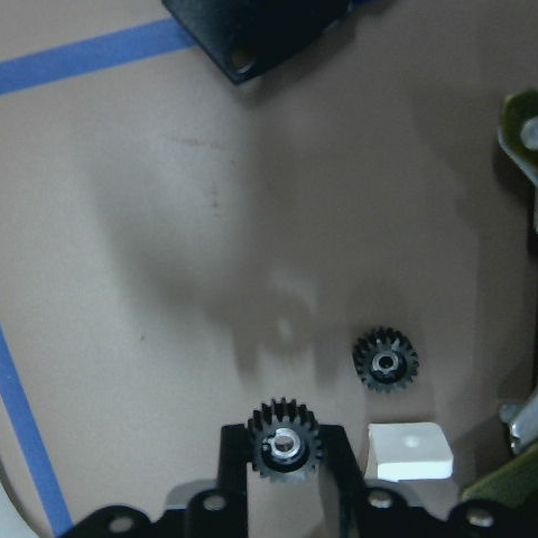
> In the gripper frame, what is the left/right and up/down move toward the toothed gear at (281, 428) (cm)?
Left by 0.1cm / up by 1.2cm
